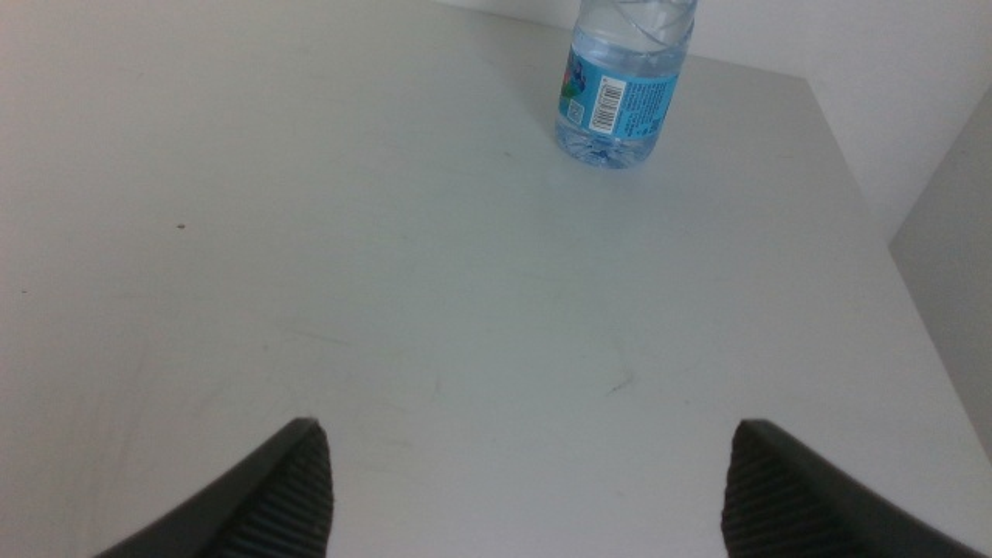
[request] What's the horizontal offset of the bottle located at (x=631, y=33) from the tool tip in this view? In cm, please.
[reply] right 6.5
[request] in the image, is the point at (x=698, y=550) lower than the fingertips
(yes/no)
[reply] Yes
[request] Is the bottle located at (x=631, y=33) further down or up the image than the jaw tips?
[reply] Up
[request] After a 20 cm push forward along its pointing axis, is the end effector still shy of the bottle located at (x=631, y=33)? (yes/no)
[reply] Yes
